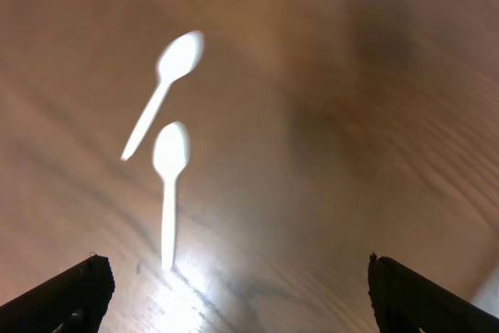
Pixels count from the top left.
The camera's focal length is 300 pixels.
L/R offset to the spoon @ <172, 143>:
77 millimetres left
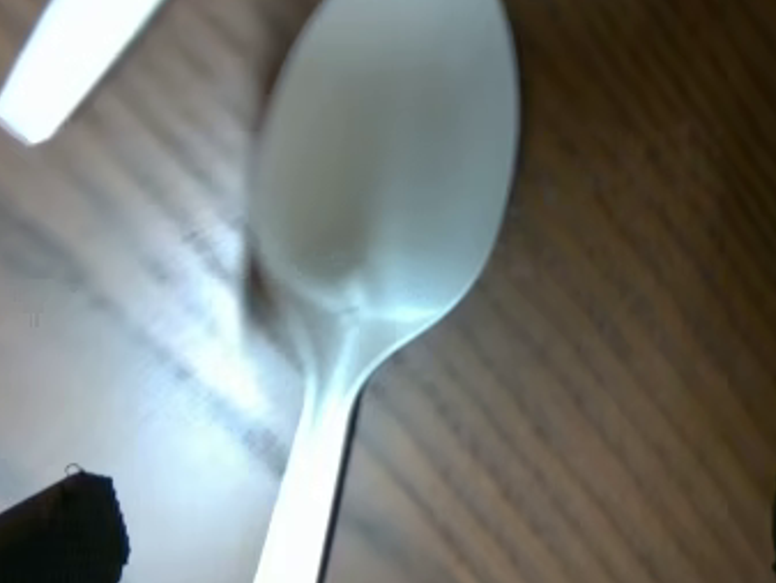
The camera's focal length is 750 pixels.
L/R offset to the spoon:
8 millimetres left
